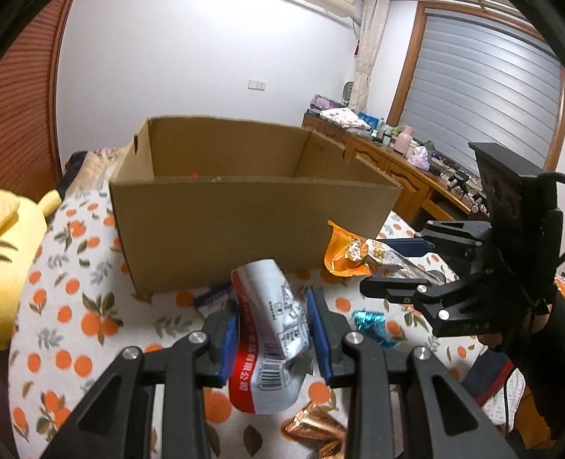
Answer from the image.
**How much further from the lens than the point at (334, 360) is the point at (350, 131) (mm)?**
around 1667 mm

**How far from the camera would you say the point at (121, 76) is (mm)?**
around 1194 mm

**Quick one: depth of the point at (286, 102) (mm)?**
around 2073 mm

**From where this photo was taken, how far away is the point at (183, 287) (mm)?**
around 210 mm

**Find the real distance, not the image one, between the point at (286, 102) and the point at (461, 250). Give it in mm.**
around 2324 mm

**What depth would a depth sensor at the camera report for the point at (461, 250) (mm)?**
around 161 mm

